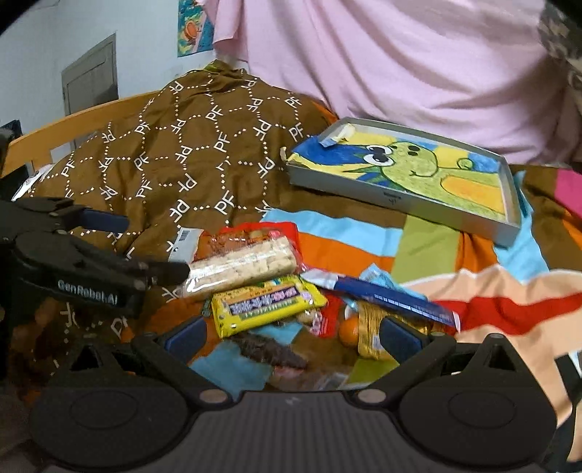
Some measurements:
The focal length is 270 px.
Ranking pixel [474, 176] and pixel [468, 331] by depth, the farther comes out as pixel [474, 176].
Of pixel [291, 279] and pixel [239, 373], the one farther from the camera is pixel [291, 279].
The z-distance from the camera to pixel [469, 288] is 271 mm.
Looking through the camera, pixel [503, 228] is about 261 mm away.
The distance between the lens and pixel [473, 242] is 296 mm.
